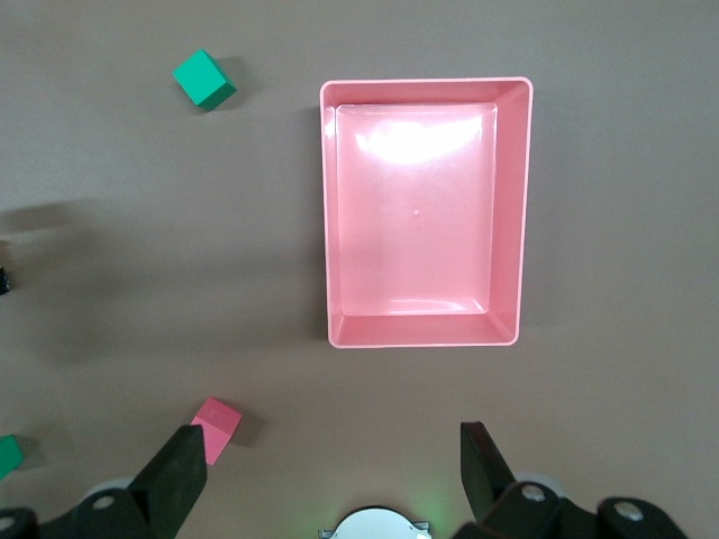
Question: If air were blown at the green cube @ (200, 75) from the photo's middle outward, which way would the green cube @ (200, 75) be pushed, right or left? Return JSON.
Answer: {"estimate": "left"}

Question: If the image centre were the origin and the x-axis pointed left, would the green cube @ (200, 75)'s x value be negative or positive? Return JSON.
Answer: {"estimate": "positive"}

